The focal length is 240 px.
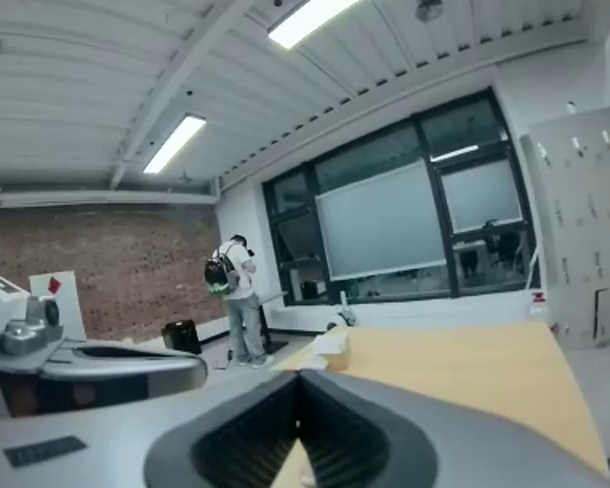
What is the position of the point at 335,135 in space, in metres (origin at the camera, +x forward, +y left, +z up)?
(2.953, -0.393, 1.399)

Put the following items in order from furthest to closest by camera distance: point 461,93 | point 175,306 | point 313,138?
point 175,306 > point 313,138 > point 461,93

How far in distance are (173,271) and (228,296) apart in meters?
1.745

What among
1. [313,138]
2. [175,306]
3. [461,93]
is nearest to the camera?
[461,93]

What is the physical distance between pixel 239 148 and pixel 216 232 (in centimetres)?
183.0

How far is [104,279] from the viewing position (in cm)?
284.9

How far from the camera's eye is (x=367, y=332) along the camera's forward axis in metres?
1.145

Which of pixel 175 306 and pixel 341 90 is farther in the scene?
pixel 175 306

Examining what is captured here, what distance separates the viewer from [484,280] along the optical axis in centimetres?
239.7

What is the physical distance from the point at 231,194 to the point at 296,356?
3780 millimetres

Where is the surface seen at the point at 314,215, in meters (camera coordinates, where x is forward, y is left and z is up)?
(3.572, -0.144, 0.428)

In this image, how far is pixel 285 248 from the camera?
13.387 ft

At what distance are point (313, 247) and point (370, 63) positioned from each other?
2568mm

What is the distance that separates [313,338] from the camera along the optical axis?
3.253m

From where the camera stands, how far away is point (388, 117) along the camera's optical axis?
2.661m

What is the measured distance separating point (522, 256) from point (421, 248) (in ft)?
3.788

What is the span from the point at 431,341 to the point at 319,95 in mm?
2635

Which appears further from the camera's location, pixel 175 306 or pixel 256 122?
pixel 175 306

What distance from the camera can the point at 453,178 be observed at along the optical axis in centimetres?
245.7

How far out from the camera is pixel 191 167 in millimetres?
3547

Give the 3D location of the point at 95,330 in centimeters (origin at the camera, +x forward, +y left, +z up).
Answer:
(258.8, 289.7, -117.8)

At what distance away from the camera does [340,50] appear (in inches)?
72.48

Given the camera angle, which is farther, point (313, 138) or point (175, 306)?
point (175, 306)
